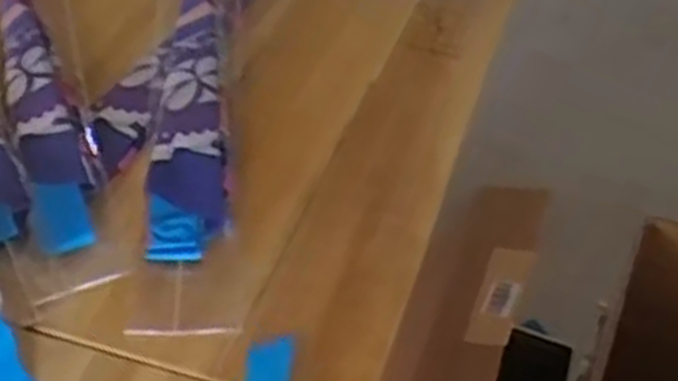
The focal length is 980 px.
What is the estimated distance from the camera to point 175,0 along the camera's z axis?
41.55 inches

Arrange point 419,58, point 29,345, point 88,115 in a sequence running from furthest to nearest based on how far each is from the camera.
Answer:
point 419,58 → point 88,115 → point 29,345

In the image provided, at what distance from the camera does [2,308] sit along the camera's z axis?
749mm

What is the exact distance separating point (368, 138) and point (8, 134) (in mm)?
337

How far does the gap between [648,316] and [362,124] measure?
1.272ft

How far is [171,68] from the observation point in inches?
38.33

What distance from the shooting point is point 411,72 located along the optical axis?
1.030 m

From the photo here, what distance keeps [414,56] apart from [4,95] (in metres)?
0.422

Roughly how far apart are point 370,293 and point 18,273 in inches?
11.31

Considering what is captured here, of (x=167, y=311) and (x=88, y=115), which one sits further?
(x=88, y=115)

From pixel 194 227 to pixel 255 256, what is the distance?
6.0 centimetres

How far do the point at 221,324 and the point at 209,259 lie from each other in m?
0.065

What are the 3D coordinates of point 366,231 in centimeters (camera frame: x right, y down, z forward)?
(2.4, 3.6, 85.8)

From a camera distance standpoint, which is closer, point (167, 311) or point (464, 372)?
point (167, 311)

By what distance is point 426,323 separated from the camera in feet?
3.460

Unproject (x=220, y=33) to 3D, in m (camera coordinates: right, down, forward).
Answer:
(-0.125, -0.166, 1.024)

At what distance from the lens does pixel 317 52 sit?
0.994 metres

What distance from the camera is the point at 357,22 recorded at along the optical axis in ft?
3.567

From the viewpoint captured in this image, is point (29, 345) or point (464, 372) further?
point (464, 372)

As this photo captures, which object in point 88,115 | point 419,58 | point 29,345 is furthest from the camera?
point 419,58

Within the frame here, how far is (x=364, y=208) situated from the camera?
0.886m

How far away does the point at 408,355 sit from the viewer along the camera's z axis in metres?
1.042

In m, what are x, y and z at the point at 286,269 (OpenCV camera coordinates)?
(-0.044, 0.066, 0.819)
